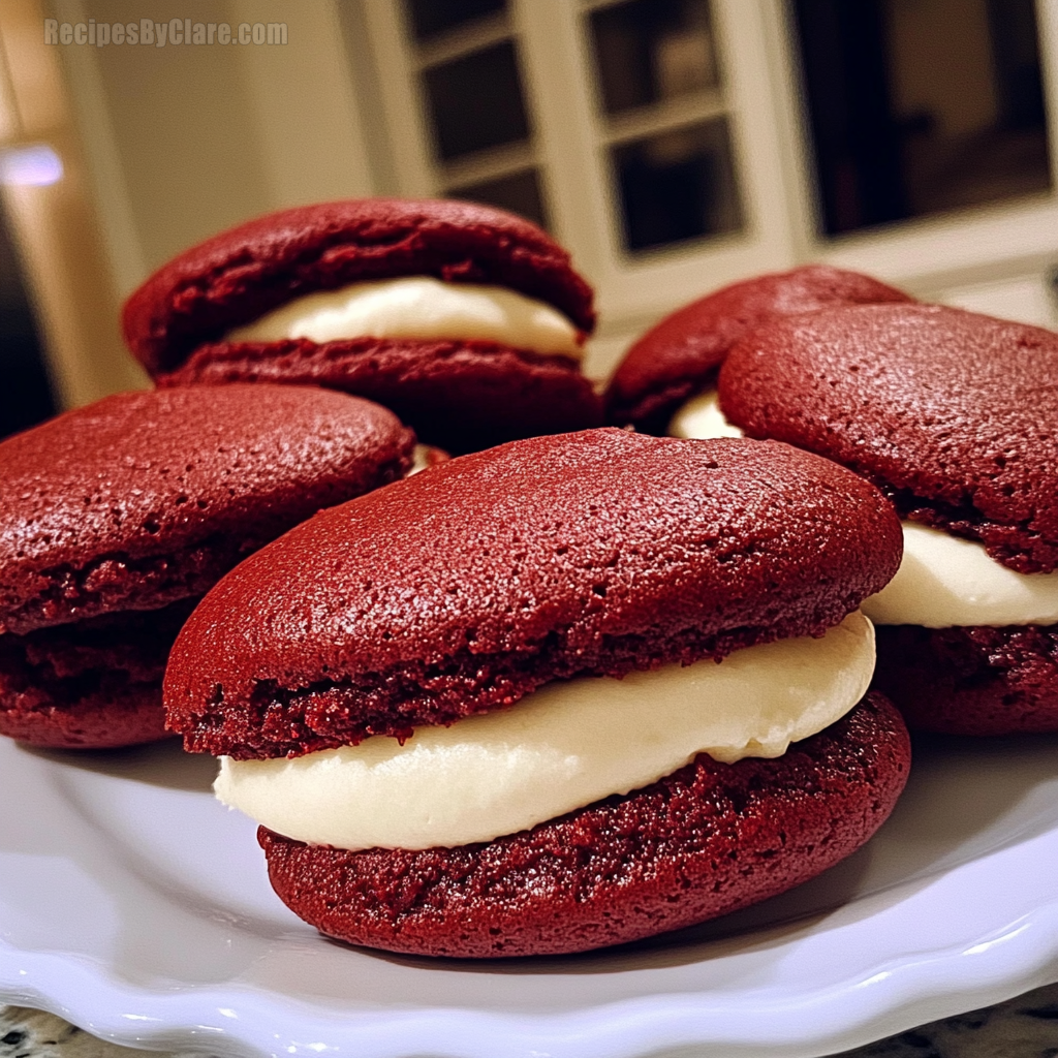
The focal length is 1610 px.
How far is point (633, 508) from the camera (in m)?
0.16
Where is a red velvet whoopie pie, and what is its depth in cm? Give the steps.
Pixel: (530, 625)
Edges: (170, 720), (895, 567)
Span in pixels = √((895 - 170)² + (720 - 567)²) = 741 px
True span ≈ 7.4 cm
Depth = focal length × true span / span in pixels = 1610 × 7.4 / 741 = 16.1 cm
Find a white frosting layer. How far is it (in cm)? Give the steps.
Pixel: (559, 749)
Edges: (225, 802), (871, 670)
Span in pixels = √((871 - 225)² + (802 - 670)²) = 659 px
True span ≈ 6.6 cm
Depth = focal length × true span / span in pixels = 1610 × 6.6 / 659 = 16.1 cm
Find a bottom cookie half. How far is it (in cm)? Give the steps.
Pixel: (613, 852)
Edges: (301, 916), (904, 784)
Span in pixels = √((904 - 301)² + (916 - 784)²) = 617 px
True span ≈ 6.1 cm
Depth = focal length × true span / span in pixels = 1610 × 6.1 / 617 = 15.9 cm
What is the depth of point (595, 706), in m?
0.16
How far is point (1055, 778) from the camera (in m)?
0.18
